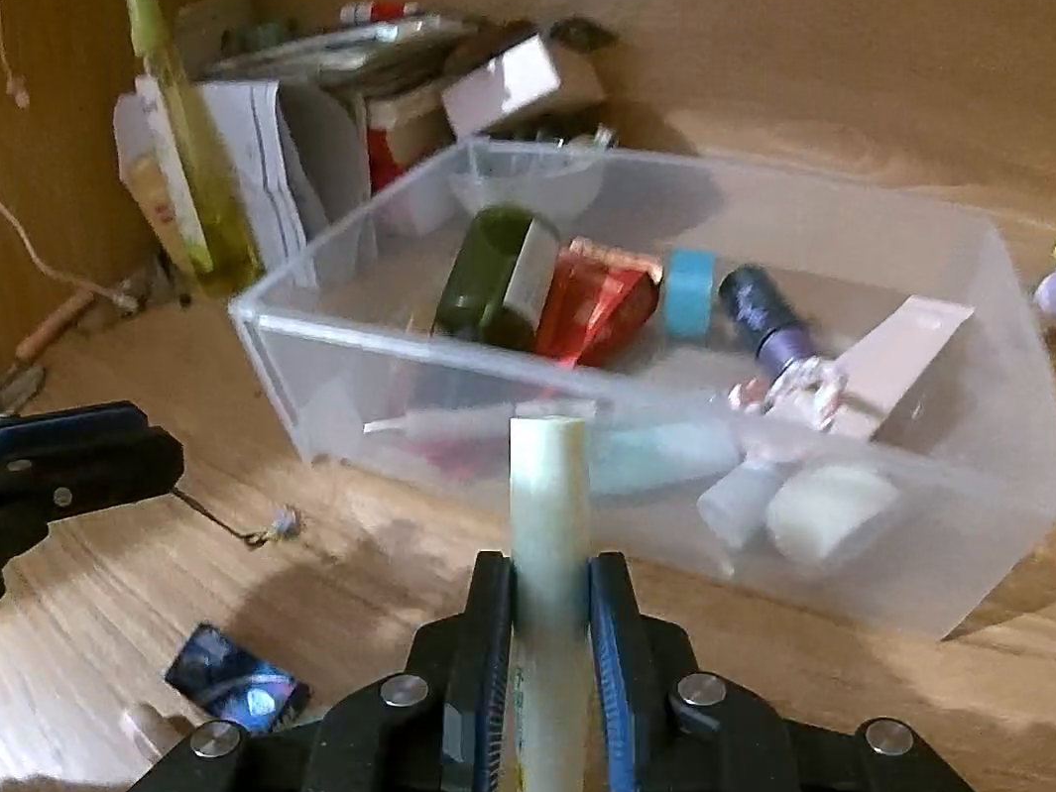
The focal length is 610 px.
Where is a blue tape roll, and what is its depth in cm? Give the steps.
Location: (688, 272)
Edges: (686, 338), (690, 249)
Size in the image = √((690 − 686)² + (338 − 249)²) = 89 px
Real size ≈ 3.9 cm
Depth = focal length × real size / size in the image = 610 × 3.9 / 89 = 26.7 cm
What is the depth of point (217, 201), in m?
0.335
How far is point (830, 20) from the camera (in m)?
0.256
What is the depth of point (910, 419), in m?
0.220
